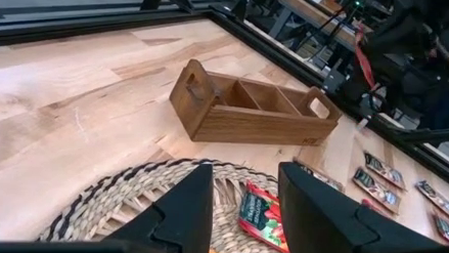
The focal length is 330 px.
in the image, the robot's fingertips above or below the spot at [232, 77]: below
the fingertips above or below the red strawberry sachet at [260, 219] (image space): above
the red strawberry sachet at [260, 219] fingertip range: 21 centimeters
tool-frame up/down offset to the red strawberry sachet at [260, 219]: down: 13 centimeters
